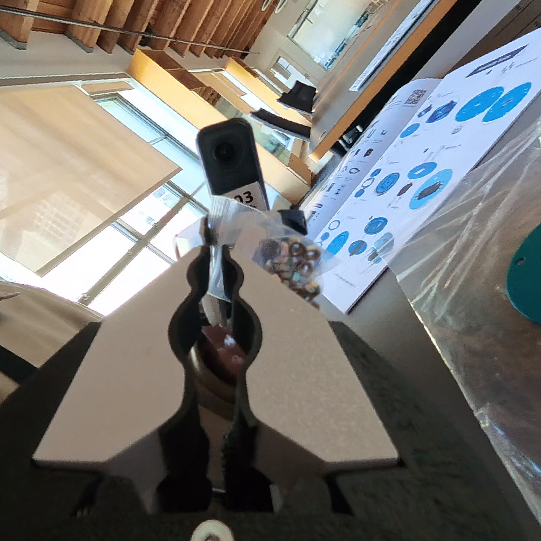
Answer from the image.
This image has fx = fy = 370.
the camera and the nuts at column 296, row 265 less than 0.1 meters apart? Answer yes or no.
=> no
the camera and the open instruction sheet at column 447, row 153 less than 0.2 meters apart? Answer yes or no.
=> no
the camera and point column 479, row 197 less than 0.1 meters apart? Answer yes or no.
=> no
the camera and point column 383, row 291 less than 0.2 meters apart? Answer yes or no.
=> no
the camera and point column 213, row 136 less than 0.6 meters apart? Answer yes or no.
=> yes
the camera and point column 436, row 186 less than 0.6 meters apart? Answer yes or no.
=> yes
